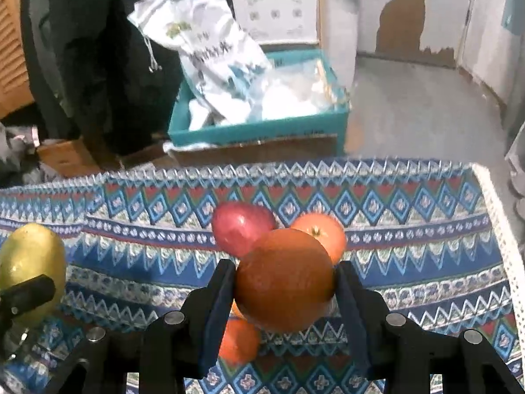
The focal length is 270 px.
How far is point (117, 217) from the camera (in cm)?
33.1
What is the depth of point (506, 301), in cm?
22.2
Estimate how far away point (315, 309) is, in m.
0.106
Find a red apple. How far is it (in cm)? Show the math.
Position in the image: (238, 224)
Edges: (216, 244), (259, 205)
Apparent span = sqrt((259 - 216)^2 + (244 - 205)^2) = 58 px
Real span ≈ 6.2 cm
Depth = focal length * real span / apparent span = 270 * 6.2 / 58 = 28.9 cm
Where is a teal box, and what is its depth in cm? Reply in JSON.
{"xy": [333, 121], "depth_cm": 48.7}
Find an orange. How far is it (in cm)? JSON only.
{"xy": [285, 280], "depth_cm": 10.2}
